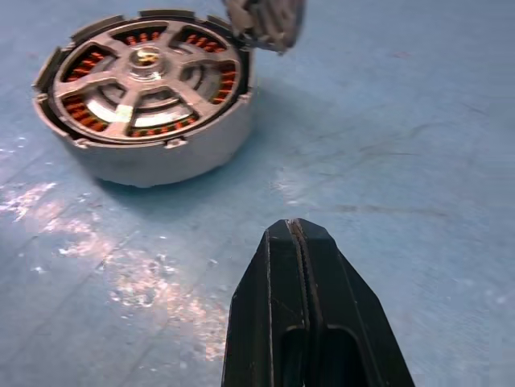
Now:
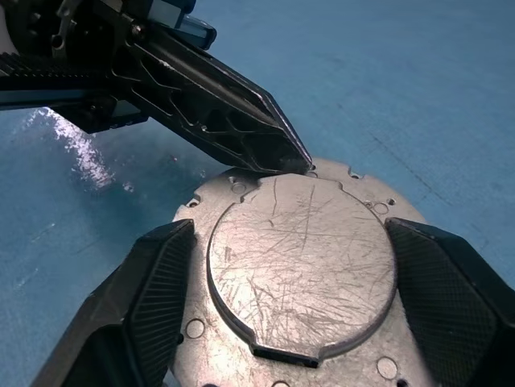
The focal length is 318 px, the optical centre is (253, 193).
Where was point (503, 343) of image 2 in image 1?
on the gripper
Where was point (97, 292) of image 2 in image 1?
on the gripper
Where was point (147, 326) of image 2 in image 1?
on the gripper
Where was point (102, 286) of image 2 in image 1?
on the gripper
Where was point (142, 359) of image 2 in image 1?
on the gripper
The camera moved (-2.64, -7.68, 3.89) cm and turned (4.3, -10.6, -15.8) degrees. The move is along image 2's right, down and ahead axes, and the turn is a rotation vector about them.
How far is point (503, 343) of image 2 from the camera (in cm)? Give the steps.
Match in image 1: it moves with the camera, so can't triangulate
Estimated depth ≈ 5.7 cm
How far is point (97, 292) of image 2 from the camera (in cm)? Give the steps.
Match in image 1: it moves with the camera, so can't triangulate
Estimated depth ≈ 6.5 cm
